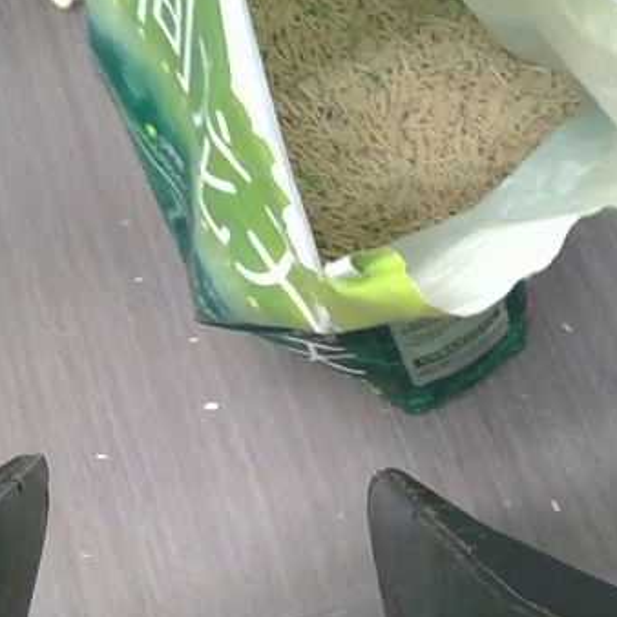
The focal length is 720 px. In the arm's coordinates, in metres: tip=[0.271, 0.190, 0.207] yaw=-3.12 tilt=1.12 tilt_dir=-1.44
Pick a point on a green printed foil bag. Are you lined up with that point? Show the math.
Green printed foil bag: at (380, 137)
Where the gripper would land, going straight down: (299, 526)
Gap right in the image ≈ 0.042 m
Gap up in the image ≈ 0.140 m
Image right, in the arm's axes = (cos(yaw), sin(yaw)) = (cos(-3.12), sin(-3.12)) = (-1.000, -0.022)
Image up, in the arm's axes = (-sin(yaw), cos(yaw)) = (0.022, -1.000)
Move = gap right × image right + gap up × image up = 0.042 × (-1.000, -0.022) + 0.140 × (0.022, -1.000) = (-0.039, -0.141) m
Goal = tip + move = (0.271, 0.190) + (-0.039, -0.141) = (0.232, 0.049) m
Distance to move = √((-0.039)² + (-0.141)²) = 0.146 m
Lined up (within 0.02 m)? 0.146 ≥ 0.02, so no
